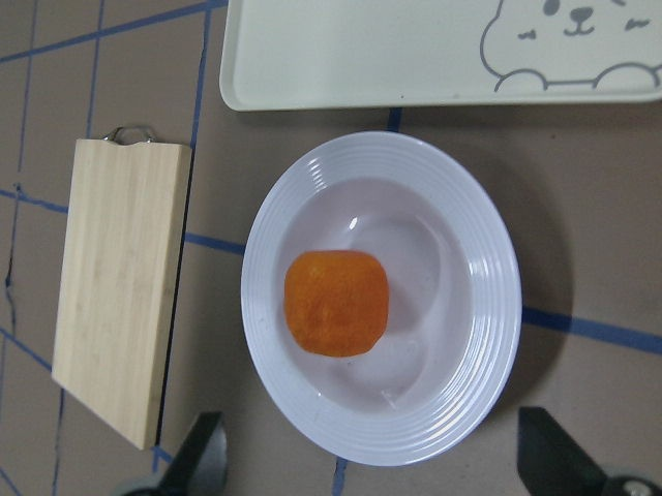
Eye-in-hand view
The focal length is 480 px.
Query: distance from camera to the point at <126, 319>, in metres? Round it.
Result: 0.54 metres
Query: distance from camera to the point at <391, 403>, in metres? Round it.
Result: 0.32 metres
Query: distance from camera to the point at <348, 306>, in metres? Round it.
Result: 0.29 metres
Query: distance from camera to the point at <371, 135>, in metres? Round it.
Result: 0.32 metres
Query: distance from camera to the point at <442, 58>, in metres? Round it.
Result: 0.32 metres
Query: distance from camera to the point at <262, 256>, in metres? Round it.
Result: 0.38 metres
